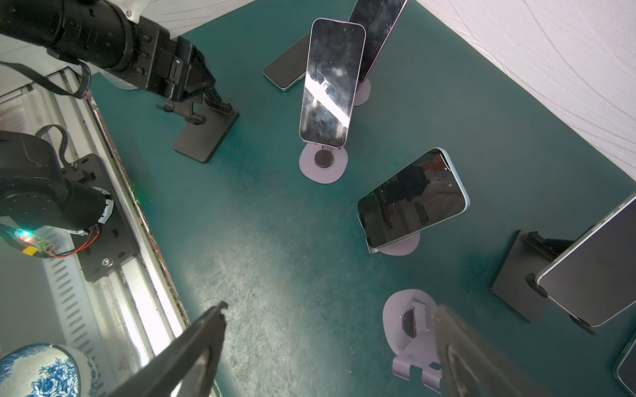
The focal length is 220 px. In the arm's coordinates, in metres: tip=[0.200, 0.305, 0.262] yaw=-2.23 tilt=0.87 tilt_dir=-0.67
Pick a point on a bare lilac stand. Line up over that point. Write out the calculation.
Bare lilac stand: pixel (409, 323)
Where the gripper would land: (325, 299)
Error right in the picture ~ 0.115 m
Error up in the picture ~ -0.029 m
Picture right, in the arm's axes = (cos(yaw), sin(yaw)) = (cos(-2.23), sin(-2.23)) = (-0.612, -0.790)
Picture up, in the arm's axes = (-sin(yaw), cos(yaw)) = (0.790, -0.612)
Move = error right * picture right + error up * picture up = 0.115 * (-0.612, -0.790) + (-0.029) * (0.790, -0.612) = (-0.093, -0.073) m
Goal = tip + move = (0.200, 0.305) + (-0.093, -0.073) = (0.107, 0.232) m
Distance to move = sqrt((-0.093)**2 + (-0.073)**2) = 0.118 m
Lined up before moving (within 0.02 m)? 0.118 >= 0.02, so no
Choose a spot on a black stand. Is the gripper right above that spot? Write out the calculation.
Black stand: pixel (206, 134)
Where the gripper would land: (325, 299)
Error right in the picture ~ -0.215 m
Error up in the picture ~ 0.257 m
Picture right, in the arm's axes = (cos(yaw), sin(yaw)) = (cos(-2.23), sin(-2.23)) = (-0.612, -0.790)
Picture up, in the arm's axes = (-sin(yaw), cos(yaw)) = (0.790, -0.612)
Move = error right * picture right + error up * picture up = -0.215 * (-0.612, -0.790) + 0.257 * (0.790, -0.612) = (0.335, 0.013) m
Goal = tip + move = (0.200, 0.305) + (0.335, 0.013) = (0.535, 0.318) m
Distance to move = sqrt(0.335**2 + 0.013**2) = 0.335 m
Lined up (within 0.02 m)? 0.335 >= 0.02, so no
